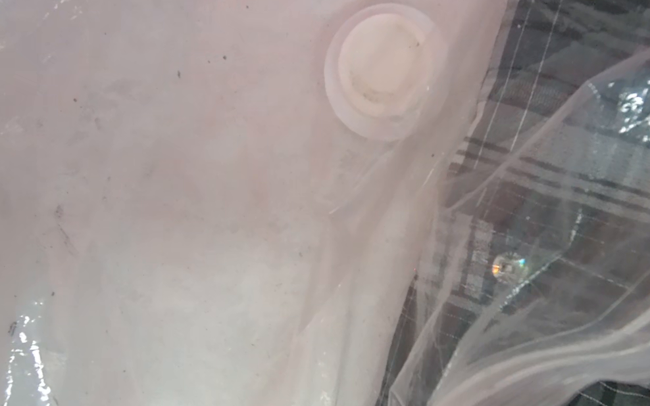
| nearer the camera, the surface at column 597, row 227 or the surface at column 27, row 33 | surface at column 597, row 227 |
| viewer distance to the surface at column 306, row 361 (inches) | 7.6 |
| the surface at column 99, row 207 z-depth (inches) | 8.9 |
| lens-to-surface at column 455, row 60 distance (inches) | 7.6 |
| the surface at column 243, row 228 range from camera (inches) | 8.2 |
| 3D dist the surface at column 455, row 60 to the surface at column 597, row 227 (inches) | 3.6 |
